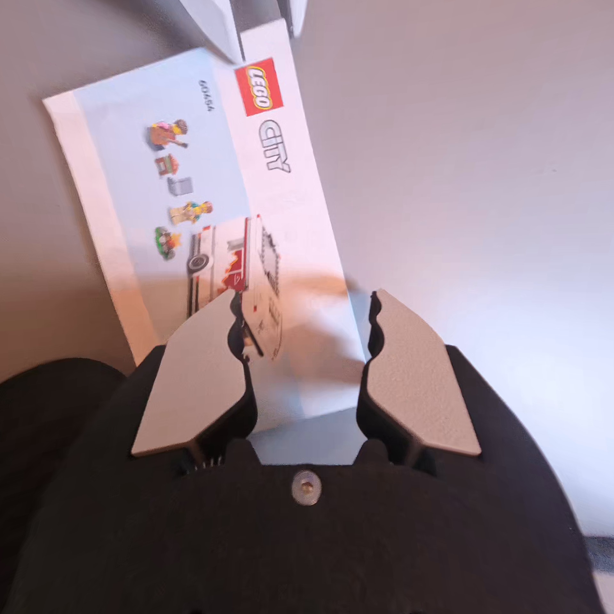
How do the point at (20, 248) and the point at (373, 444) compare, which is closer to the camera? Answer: the point at (373, 444)
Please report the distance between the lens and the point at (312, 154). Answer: 15 centimetres
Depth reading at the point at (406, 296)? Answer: 16 centimetres
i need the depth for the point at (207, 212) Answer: 15 centimetres
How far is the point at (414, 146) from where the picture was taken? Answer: 15 centimetres
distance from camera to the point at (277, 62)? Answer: 14 centimetres
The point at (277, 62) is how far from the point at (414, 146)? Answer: 9 centimetres
